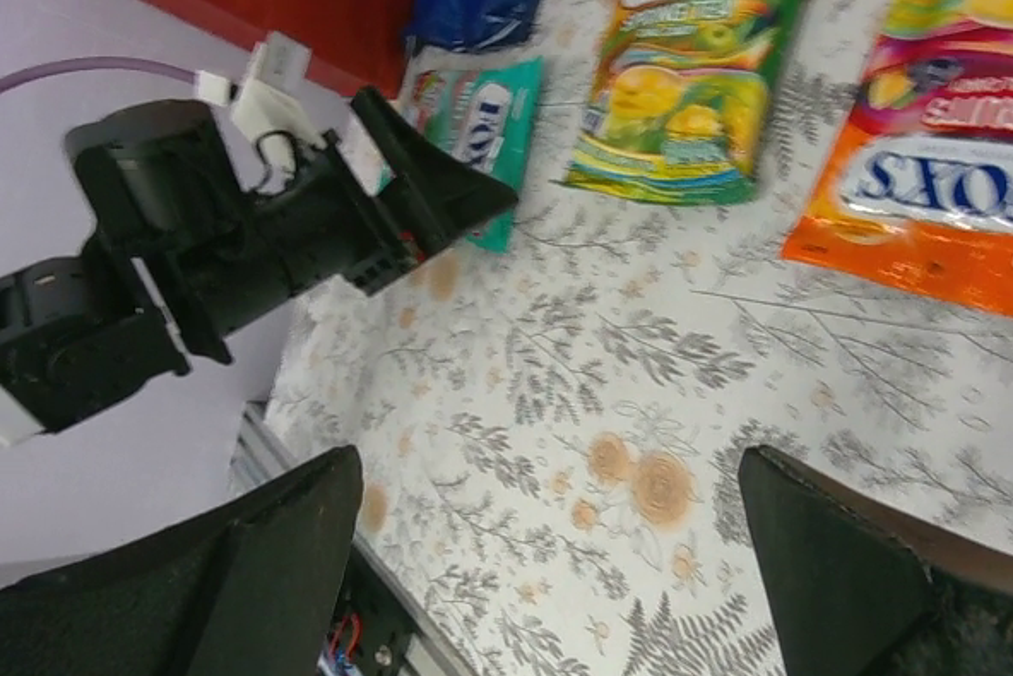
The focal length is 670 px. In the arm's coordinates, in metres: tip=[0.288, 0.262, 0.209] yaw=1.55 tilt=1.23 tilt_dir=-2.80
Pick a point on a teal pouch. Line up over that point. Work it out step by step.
Teal pouch: pixel (476, 113)
Where the gripper would land: (880, 486)
Offset right in the image ~ -0.245 m
Offset up in the image ~ 0.278 m
Image right, in the arm's axes = (cos(yaw), sin(yaw)) = (cos(1.55), sin(1.55)) = (0.021, 1.000)
Image up, in the arm's axes = (-sin(yaw), cos(yaw)) = (-1.000, 0.021)
Move = offset right * image right + offset up * image up = -0.245 * (0.021, 1.000) + 0.278 * (-1.000, 0.021) = (-0.283, -0.239) m
Goal = tip + move = (0.288, 0.262) + (-0.283, -0.239) = (0.005, 0.023) m
Length of the move = sqrt((-0.283)**2 + (-0.239)**2) = 0.370 m
Lined up before moving (within 0.02 m)? 0.370 >= 0.02, so no
